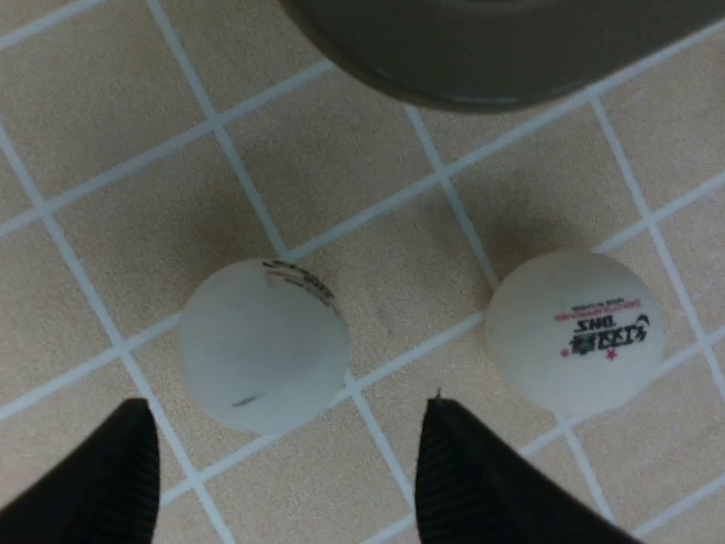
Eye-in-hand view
Prompt: I'm about to grab the ball at column 574, row 327. How wide is it in meters? Number only.
Response: 0.038

